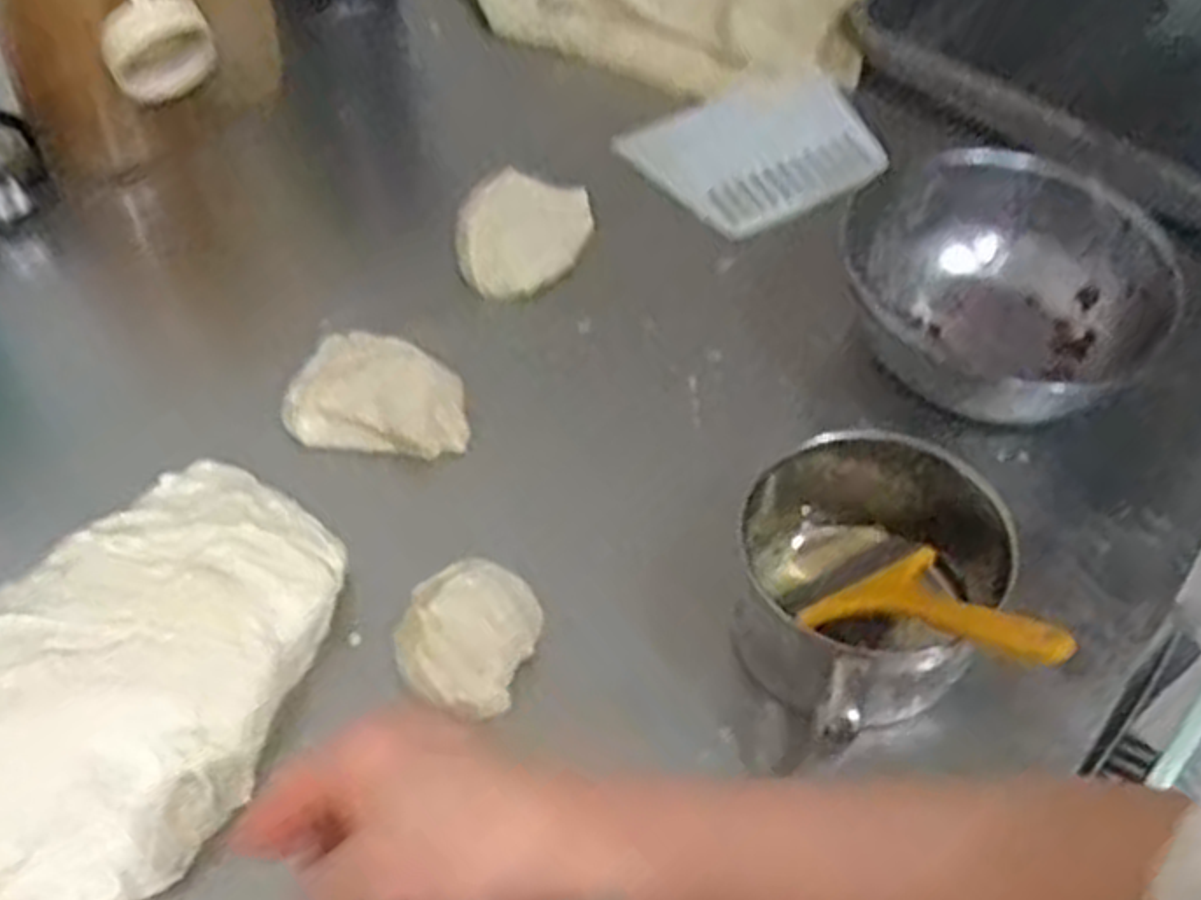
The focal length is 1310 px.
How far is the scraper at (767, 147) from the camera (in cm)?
82.0
